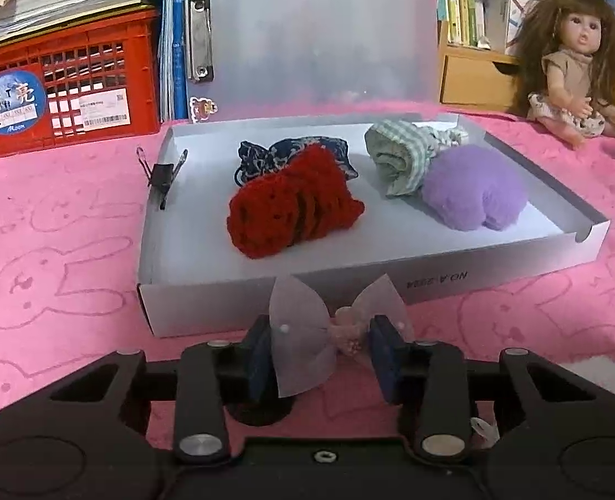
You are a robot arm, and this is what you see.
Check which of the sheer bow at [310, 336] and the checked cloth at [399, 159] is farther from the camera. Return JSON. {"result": "checked cloth"}
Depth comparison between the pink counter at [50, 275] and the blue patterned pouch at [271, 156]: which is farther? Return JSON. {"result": "blue patterned pouch"}
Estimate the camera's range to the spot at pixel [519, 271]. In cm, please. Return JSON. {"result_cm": 23.3}
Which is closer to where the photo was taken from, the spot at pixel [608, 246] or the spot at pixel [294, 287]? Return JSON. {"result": "spot at pixel [294, 287]"}
